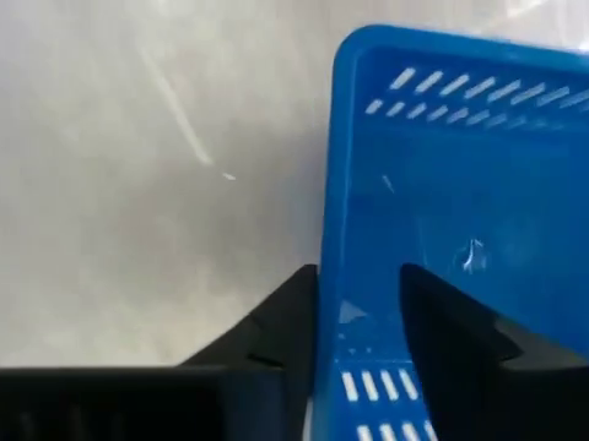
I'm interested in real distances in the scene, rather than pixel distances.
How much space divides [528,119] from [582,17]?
0.051 m

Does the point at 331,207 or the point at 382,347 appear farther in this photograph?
the point at 382,347

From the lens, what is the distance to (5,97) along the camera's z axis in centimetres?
13.3

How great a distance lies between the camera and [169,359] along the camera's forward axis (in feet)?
0.486

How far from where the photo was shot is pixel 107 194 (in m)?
0.139

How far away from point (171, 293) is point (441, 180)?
0.105 meters

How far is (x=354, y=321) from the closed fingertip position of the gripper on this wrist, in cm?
4.4

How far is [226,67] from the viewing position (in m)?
0.136

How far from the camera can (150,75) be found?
0.442ft

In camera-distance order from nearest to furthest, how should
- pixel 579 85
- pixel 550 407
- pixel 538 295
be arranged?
pixel 550 407
pixel 579 85
pixel 538 295

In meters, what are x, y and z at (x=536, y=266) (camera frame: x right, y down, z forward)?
(0.096, 0.018, 0.149)

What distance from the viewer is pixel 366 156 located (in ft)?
0.454

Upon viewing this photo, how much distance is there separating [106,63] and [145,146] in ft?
0.093

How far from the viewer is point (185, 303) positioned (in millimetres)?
146

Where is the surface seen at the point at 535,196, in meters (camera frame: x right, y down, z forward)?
(0.092, -0.009, 0.145)

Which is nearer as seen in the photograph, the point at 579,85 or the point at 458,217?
the point at 579,85

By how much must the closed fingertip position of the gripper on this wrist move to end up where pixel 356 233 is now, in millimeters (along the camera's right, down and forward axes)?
(2, -14, 35)

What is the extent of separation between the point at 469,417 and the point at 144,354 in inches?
4.64

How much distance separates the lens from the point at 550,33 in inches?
5.52

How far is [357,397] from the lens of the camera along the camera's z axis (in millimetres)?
143

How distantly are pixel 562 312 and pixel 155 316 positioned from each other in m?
0.158

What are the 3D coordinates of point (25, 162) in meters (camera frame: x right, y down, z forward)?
(-0.086, -0.019, 0.136)

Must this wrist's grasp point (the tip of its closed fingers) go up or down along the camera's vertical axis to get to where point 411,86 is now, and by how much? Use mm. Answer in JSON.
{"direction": "up", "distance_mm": 56}

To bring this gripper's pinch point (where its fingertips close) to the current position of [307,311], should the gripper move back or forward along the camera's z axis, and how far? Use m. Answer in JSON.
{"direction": "back", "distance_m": 0.029}

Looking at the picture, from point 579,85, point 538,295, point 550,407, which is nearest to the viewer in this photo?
point 550,407

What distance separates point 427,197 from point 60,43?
5.17 inches
